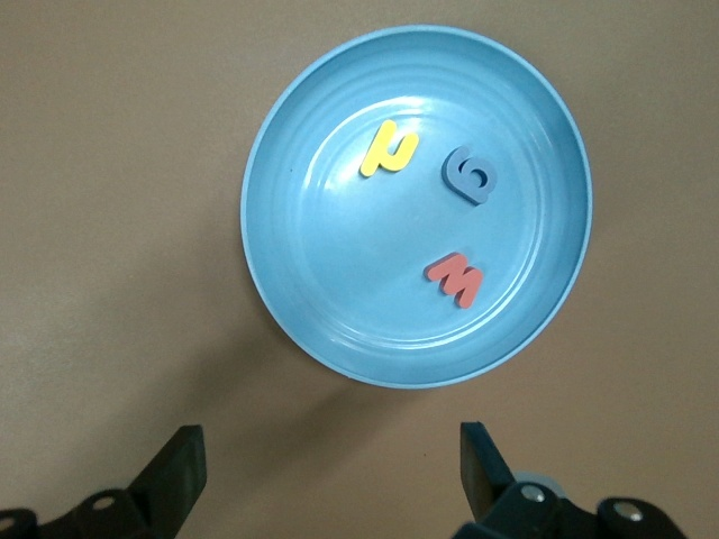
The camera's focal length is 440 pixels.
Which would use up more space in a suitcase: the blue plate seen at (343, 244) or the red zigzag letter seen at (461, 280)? the blue plate
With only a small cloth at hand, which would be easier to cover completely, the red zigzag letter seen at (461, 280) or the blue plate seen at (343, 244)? the red zigzag letter
